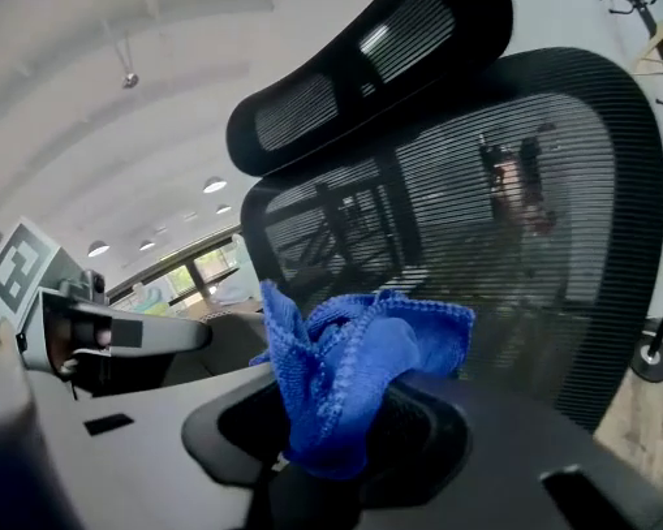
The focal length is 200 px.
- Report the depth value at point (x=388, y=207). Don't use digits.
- twenty centimetres
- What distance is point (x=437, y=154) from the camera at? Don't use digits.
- sixteen centimetres
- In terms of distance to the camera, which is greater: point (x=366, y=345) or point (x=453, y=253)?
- point (x=453, y=253)
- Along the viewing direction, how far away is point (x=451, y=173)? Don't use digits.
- fifteen centimetres
